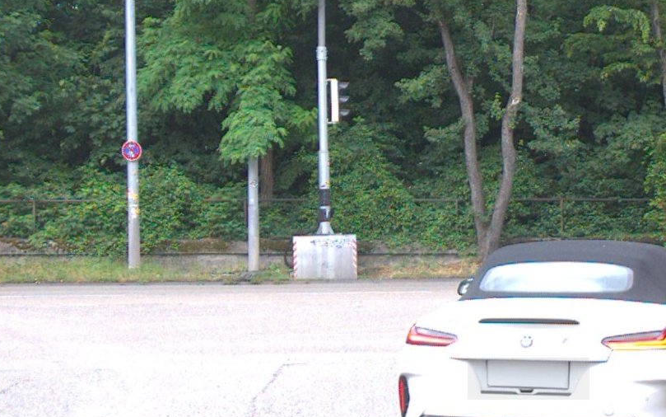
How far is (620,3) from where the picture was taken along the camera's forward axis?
34312mm

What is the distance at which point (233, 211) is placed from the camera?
31.9m

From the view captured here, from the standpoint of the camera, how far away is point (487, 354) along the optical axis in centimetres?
735

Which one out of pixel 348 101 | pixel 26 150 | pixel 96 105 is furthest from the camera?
pixel 26 150

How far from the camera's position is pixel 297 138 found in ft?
109

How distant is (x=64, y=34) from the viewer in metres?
38.1

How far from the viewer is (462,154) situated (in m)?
33.3

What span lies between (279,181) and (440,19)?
19.2ft

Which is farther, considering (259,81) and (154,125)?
(154,125)

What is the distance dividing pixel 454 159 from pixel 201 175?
633 centimetres

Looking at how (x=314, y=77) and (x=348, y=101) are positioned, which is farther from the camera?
(x=314, y=77)

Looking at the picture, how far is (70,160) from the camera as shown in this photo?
35.3m

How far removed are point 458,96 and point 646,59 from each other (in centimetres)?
534

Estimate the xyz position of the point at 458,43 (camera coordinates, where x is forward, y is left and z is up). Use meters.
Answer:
(33.56, -3.19, 3.97)

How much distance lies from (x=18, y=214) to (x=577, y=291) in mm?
26059

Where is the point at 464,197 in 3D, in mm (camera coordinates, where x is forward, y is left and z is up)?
(31844, -3177, 250)

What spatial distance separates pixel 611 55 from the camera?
30.8m

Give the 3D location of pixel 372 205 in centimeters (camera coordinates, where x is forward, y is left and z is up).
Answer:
(3165, -95, 7)

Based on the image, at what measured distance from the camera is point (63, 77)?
1394 inches

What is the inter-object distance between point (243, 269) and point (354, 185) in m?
3.31

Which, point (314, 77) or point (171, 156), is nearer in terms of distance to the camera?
point (171, 156)

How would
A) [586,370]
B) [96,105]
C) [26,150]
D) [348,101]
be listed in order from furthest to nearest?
1. [26,150]
2. [96,105]
3. [348,101]
4. [586,370]

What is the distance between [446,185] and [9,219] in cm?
1048
